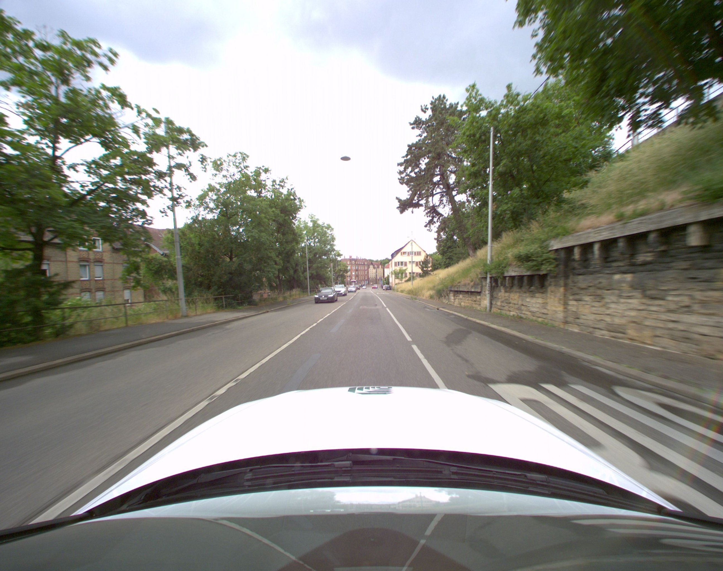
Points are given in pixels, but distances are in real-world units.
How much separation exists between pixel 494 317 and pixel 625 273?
5073mm

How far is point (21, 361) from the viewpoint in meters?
5.70

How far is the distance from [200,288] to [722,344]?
63.5 feet

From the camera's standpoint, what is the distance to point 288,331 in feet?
30.4

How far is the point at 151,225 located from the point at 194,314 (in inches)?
182

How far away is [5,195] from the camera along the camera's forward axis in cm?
765

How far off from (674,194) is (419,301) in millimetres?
19179

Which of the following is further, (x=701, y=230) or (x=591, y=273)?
(x=591, y=273)

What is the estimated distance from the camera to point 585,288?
24.5 feet

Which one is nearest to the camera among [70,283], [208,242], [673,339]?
[673,339]

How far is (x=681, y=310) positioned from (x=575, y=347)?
1.83m

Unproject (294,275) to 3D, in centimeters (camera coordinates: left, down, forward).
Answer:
(970, -113, 3652)

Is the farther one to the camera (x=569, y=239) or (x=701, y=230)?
(x=569, y=239)

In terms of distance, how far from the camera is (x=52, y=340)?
25.1ft

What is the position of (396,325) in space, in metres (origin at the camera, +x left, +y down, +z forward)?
(-1.09, 1.51, 9.85)

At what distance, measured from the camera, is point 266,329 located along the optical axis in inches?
380

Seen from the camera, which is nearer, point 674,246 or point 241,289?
point 674,246

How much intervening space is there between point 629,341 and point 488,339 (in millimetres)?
2918

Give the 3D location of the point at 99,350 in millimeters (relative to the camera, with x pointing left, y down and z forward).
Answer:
(6666, 1633, 6749)

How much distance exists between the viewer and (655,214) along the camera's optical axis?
5363 millimetres

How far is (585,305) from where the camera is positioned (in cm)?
744

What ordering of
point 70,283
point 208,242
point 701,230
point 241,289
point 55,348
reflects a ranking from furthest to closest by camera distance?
point 241,289
point 208,242
point 70,283
point 55,348
point 701,230

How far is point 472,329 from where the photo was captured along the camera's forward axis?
30.5 ft
